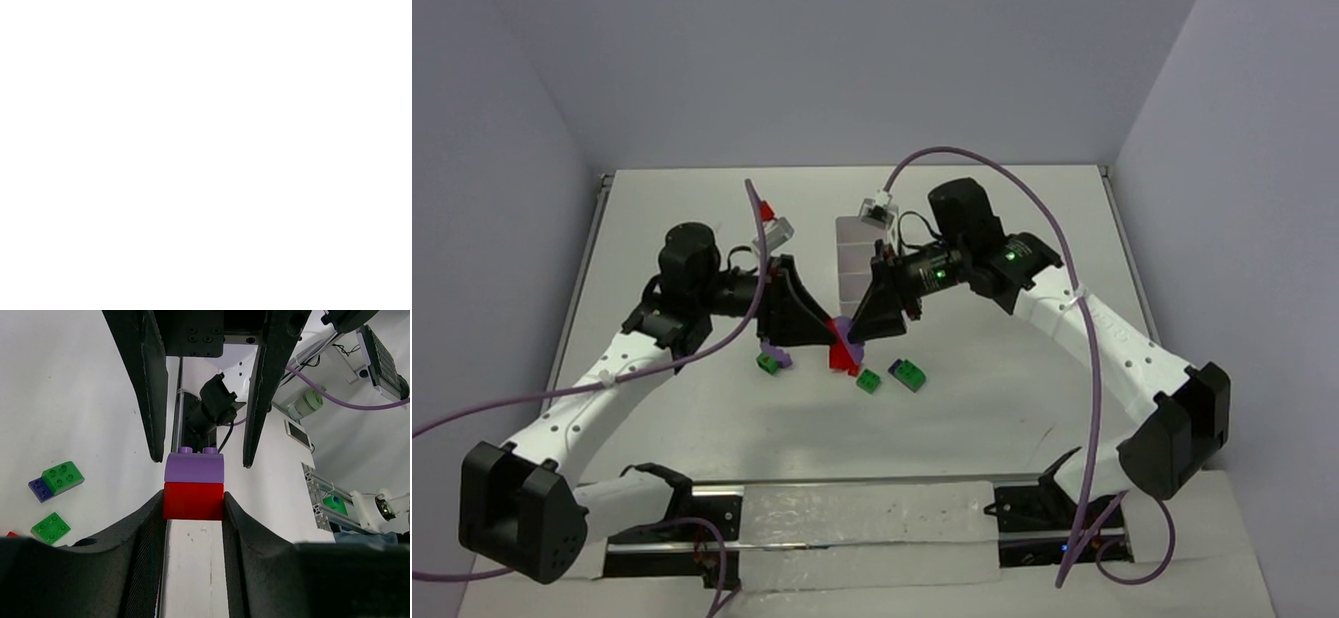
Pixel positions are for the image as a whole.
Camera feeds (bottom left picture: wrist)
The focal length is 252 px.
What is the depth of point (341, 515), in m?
0.845
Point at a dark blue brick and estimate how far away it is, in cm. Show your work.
Position in the image: (40, 490)
Edge pixels: (34, 480), (47, 499)
Apparent size = √((47 − 34)² + (499 − 480)²) = 23 px
Physical size ≈ 3.2 cm
Depth = focal length × physical size / apparent size = 252 × 3.2 / 23 = 35.1 cm
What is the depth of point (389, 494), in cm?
91.1
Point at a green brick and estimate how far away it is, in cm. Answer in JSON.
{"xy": [64, 477], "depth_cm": 34.4}
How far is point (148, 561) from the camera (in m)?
0.095
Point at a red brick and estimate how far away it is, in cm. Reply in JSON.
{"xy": [193, 501], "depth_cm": 12.9}
